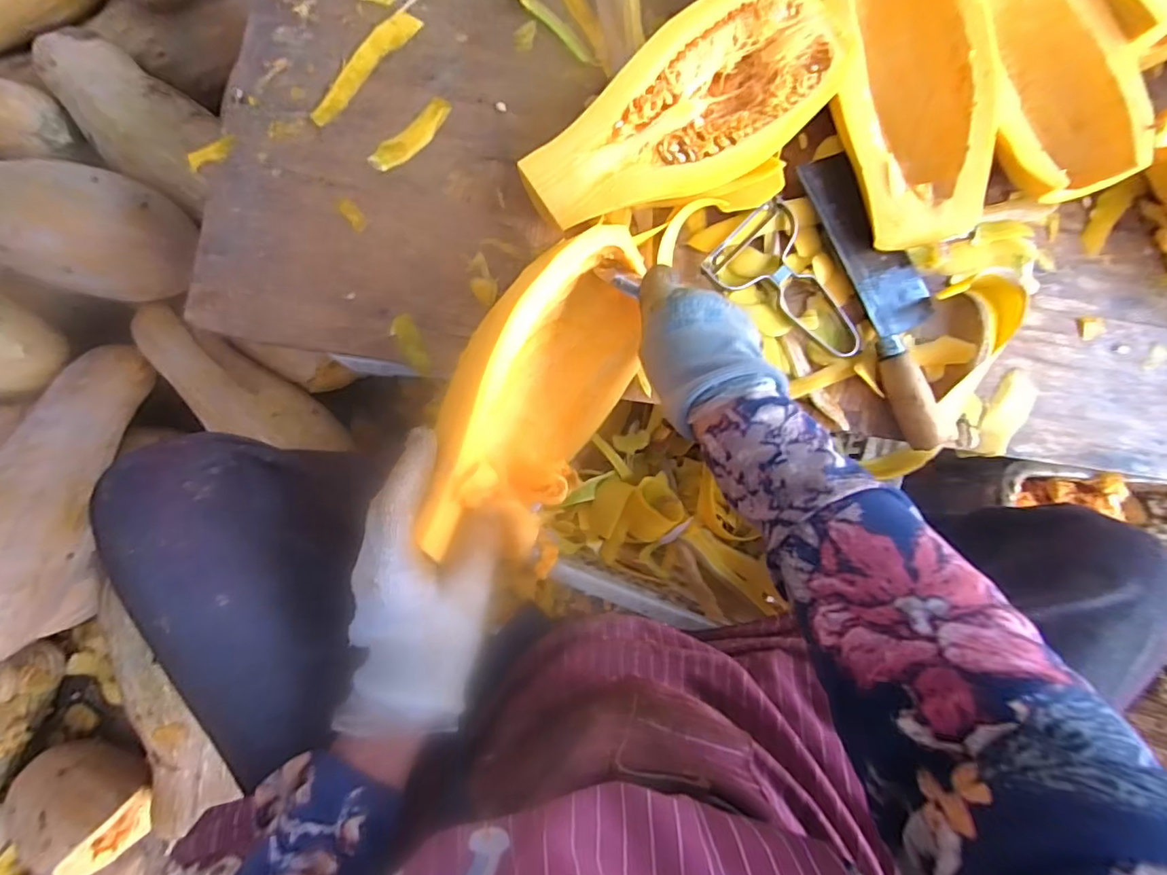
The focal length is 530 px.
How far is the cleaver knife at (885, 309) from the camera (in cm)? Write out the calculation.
Edge pixels: (827, 156), (942, 446)
True size parallel to the image plane ≈ 27.3 cm
Size in pixels = √((942 - 827)² + (446 - 156)²) = 312 px
Distance from the camera = focal length × true size / size in pixels = 530 × 27.3 / 312 = 46.4 cm
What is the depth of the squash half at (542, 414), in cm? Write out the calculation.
Edge pixels: (627, 229), (433, 559)
True size parallel to the image plane ≈ 26.6 cm
Size in pixels = √((627 - 433)² + (559 - 229)²) = 383 px
Distance from the camera = focal length × true size / size in pixels = 530 × 26.6 / 383 = 36.8 cm
